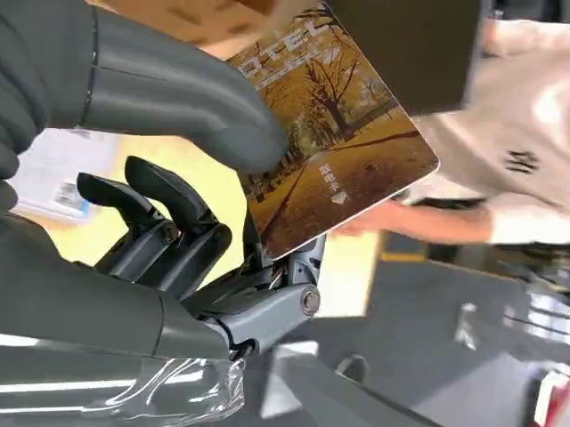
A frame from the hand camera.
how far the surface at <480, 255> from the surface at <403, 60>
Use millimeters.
2314 mm
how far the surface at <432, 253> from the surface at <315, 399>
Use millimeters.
1477 mm
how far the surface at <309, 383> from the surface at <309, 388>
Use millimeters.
18 mm
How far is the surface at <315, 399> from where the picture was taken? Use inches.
57.9 in
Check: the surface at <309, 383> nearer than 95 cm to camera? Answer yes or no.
No
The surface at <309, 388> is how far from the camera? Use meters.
1.499 m
